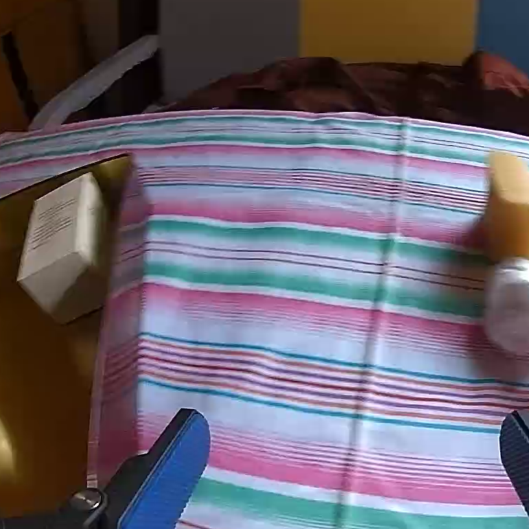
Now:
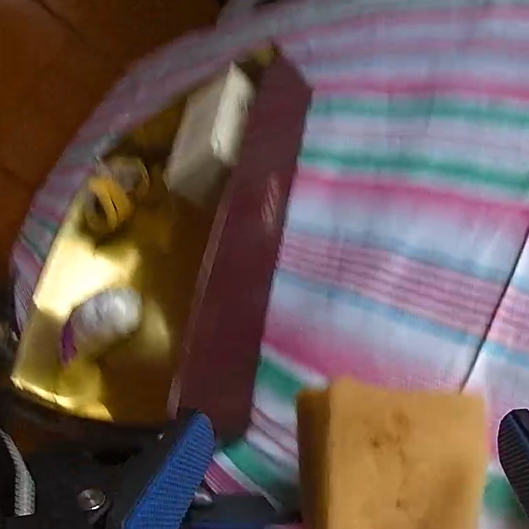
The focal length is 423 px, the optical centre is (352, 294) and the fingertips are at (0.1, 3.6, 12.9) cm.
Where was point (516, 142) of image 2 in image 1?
[351, 257]
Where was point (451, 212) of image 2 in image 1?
[305, 315]
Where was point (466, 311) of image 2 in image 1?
[336, 395]
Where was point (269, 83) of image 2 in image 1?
[125, 192]
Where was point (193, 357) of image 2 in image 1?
[100, 447]
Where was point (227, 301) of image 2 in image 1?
[111, 394]
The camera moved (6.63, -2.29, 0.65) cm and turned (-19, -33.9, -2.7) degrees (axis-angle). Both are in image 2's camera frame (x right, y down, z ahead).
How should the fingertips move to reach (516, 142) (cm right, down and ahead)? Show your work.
Same point in image 1: (351, 257)
Lens distortion: too large to triangulate
Estimated depth: about 20.7 cm
Right of the camera: about 8.9 cm
Down from the camera: about -8.3 cm
From the fingertips = (right, down, depth) - fingertips = (8.9, -8.3, 20.7) - (0.1, 3.6, 12.9) = (8.8, -11.9, 7.8) cm
Would closing now pinch that exact spot? no
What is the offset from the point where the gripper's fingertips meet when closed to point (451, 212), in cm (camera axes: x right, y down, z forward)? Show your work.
Same point in image 1: (305, 315)
Lens distortion: small
With the camera's turn undone = (305, 315) rotated by (19, 33.9, 2.7) degrees = (582, 165)
Disparity in x = 582 - 451 = 131 px
Pixels from centre = 582 - 352 = 230 px
Depth = (focal length * move right - pixels from centre * move ahead) / disparity = (423 * 6.63 - 230 * 0.65) / 131 = (2804.49 - 149.5) / 131 = 2654.99 / 131 = 20.3 cm
Right of the camera: about 4.9 cm
Down from the camera: about -4.1 cm
From the fingertips = (right, down, depth) - fingertips = (4.9, -4.1, 20.3) - (0.1, 3.6, 12.9) = (4.8, -7.7, 7.4) cm
Would closing now pinch that exact spot? no
